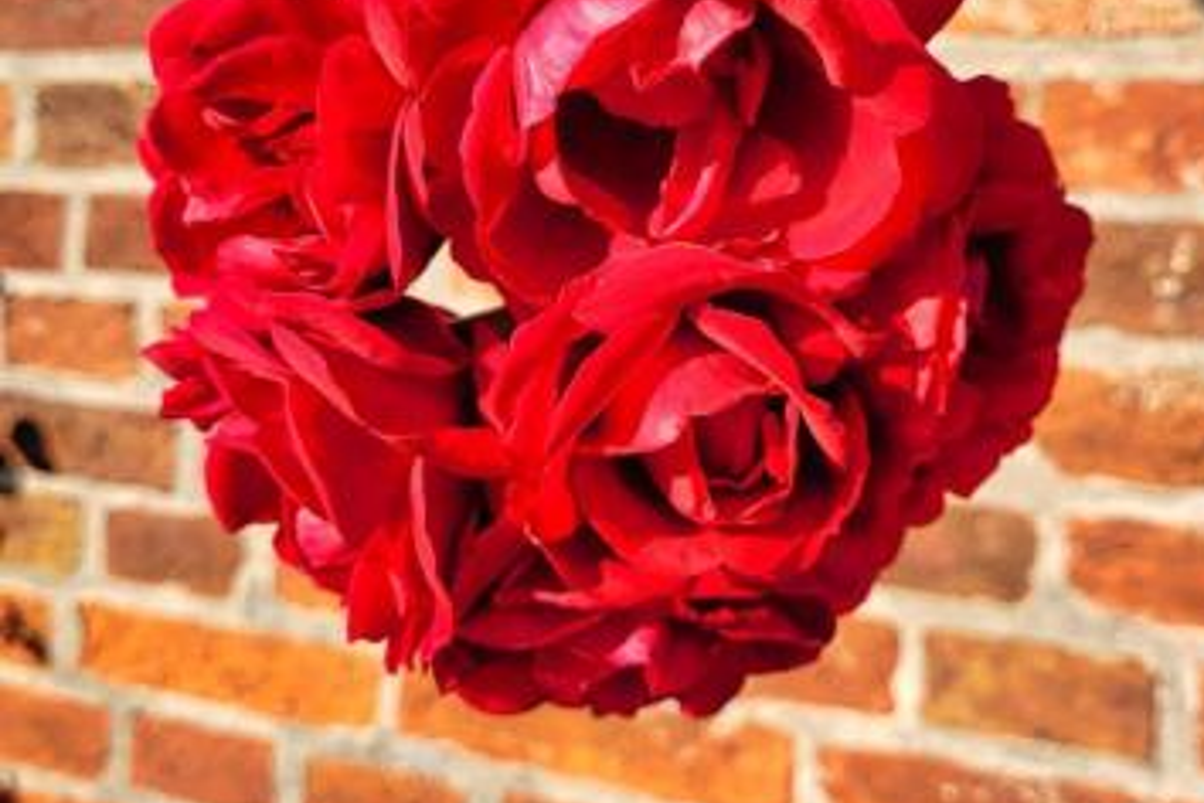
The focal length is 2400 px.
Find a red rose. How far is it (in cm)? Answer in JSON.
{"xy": [671, 35], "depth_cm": 37.4}
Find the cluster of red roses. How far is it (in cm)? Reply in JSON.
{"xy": [613, 239], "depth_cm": 38.6}
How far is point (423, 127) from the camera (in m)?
0.379
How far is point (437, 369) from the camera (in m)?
0.393
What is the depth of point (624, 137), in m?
0.395
